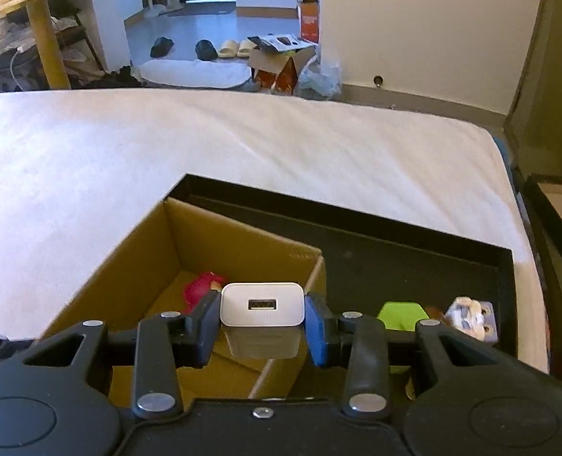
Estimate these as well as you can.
<question>How far away does the spot at pixel x=303, y=230 sit from the point where this was shot in mm? No need to be exact. Number only.</question>
<answer>404</answer>
<question>Judging from the image, how far is the white charger at x=262, y=309 from the spot at pixel x=267, y=213 in mm? No need to be exact. Number only. Don't guess: give 'None' if it isn't shown.</question>
<answer>298</answer>
